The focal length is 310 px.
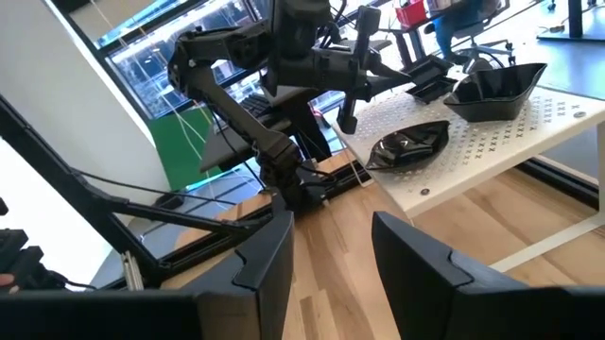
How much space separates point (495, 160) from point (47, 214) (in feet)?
10.315

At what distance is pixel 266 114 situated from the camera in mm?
1100

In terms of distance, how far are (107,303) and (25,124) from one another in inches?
26.23

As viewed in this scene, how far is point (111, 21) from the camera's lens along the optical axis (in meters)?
2.564

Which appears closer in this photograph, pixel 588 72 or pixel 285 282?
pixel 285 282

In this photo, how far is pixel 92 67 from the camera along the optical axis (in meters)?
2.865

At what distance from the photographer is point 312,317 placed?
436 mm

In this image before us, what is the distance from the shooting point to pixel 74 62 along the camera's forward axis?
276.5cm

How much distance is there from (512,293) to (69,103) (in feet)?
11.666

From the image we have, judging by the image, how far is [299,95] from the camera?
1023 millimetres

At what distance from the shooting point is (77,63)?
2.783 m

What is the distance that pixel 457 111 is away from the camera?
0.371 m

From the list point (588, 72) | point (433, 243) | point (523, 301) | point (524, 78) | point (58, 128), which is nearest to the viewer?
point (523, 301)

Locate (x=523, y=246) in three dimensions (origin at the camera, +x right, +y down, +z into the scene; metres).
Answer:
(0.271, 0.096, 0.383)

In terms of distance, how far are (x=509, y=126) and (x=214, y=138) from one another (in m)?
1.103

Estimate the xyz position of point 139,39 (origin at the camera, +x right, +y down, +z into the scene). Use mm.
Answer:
(-1652, -1286, 2968)

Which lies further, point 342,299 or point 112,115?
point 112,115
